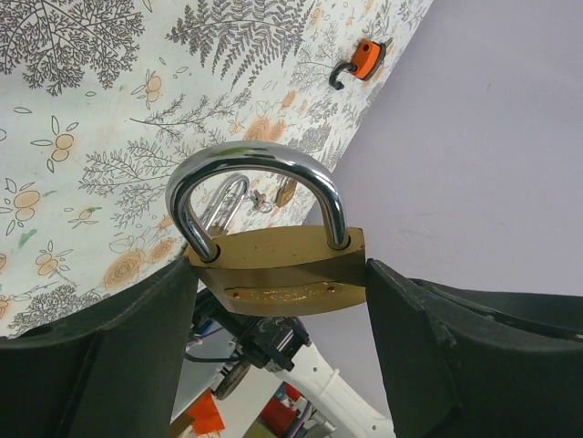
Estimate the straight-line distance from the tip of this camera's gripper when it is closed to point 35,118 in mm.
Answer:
134

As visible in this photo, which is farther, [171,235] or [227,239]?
[171,235]

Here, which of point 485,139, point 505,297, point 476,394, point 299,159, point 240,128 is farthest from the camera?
point 485,139

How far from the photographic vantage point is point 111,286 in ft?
0.989

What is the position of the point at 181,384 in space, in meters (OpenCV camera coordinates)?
(-0.218, 0.344, 0.753)

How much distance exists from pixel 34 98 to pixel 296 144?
33.4 cm

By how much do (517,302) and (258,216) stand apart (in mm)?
351

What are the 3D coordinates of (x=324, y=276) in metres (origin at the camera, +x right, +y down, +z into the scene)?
(0.015, 0.020, 0.131)

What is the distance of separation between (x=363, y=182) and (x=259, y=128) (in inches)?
16.43

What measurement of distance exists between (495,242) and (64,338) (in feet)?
2.366

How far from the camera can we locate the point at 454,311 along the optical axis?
0.291 ft

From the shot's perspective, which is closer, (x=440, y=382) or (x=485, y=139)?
(x=440, y=382)

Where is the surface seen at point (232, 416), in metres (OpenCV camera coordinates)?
(-0.387, 1.453, 2.658)

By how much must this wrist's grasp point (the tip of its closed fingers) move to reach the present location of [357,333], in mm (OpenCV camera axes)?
(166, 231, 651)

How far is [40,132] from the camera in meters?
0.171

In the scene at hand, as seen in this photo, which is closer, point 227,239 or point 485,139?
point 227,239

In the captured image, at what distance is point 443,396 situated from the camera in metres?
0.076

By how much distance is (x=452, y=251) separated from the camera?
68.2cm

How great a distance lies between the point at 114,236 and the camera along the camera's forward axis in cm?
26.6

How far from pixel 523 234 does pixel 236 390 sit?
8.794 feet

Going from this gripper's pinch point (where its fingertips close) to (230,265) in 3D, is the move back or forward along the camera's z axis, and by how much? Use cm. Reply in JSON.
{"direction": "back", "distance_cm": 1.9}

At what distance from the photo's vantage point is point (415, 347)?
0.092 metres

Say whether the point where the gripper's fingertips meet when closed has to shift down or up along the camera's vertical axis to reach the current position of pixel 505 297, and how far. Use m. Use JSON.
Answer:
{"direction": "down", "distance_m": 0.025}

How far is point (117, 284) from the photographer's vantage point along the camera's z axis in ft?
1.009

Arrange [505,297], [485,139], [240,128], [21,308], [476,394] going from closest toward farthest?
1. [476,394]
2. [505,297]
3. [21,308]
4. [240,128]
5. [485,139]

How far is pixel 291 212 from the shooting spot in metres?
0.643

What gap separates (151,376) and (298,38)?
0.985 ft
